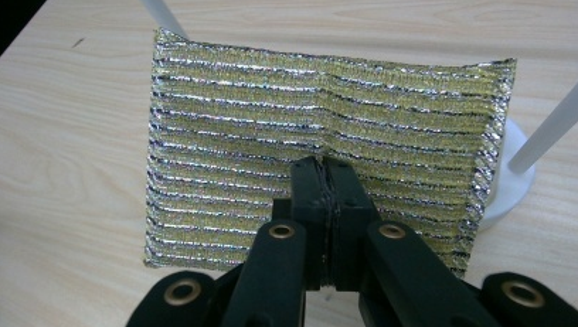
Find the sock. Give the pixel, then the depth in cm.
can't see any sock
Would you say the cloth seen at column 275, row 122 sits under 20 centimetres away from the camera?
yes
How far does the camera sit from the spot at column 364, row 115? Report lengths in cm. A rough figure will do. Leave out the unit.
10
